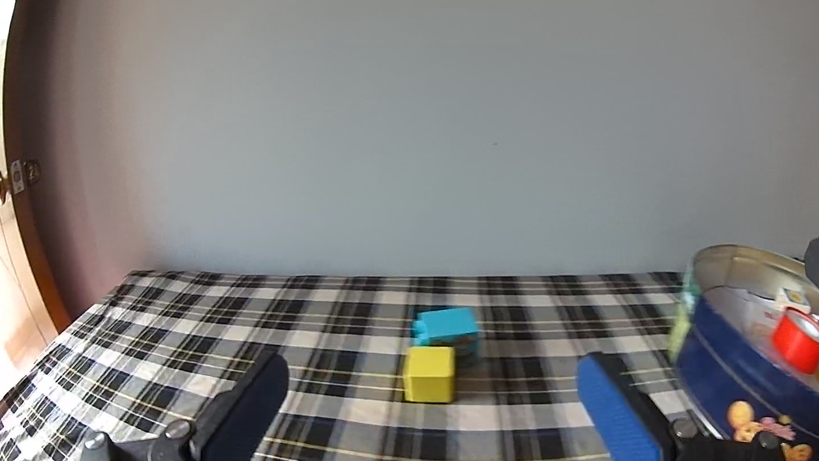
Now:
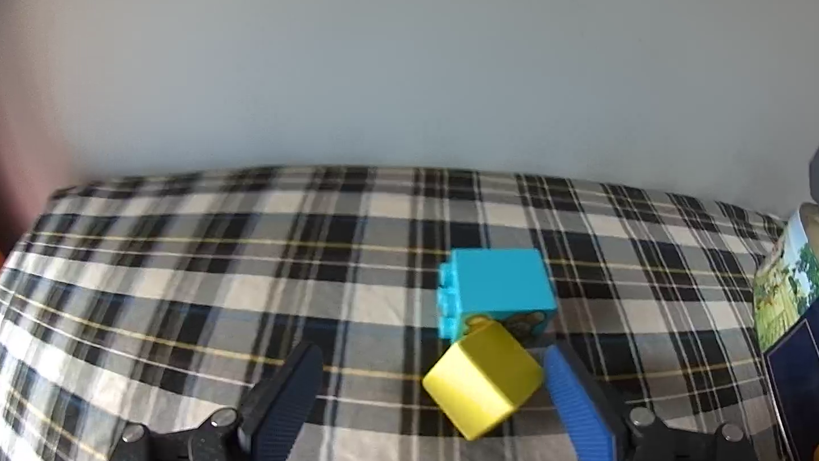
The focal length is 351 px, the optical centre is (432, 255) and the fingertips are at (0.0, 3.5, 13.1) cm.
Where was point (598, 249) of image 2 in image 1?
[530, 314]
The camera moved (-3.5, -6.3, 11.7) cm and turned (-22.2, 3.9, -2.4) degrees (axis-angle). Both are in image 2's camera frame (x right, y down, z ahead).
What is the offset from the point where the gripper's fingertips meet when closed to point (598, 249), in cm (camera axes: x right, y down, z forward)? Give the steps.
In image 1: (530, 314)
Lens distortion: too large to triangulate
Estimated depth ≈ 20.2 cm
Right of the camera ≈ 10.4 cm
Down from the camera ≈ -0.3 cm
Offset = (right, down, depth) − fingertips = (10.4, -0.3, 20.2) − (0.0, 3.5, 13.1) = (10.4, -3.8, 7.1) cm
Between the fingers? no
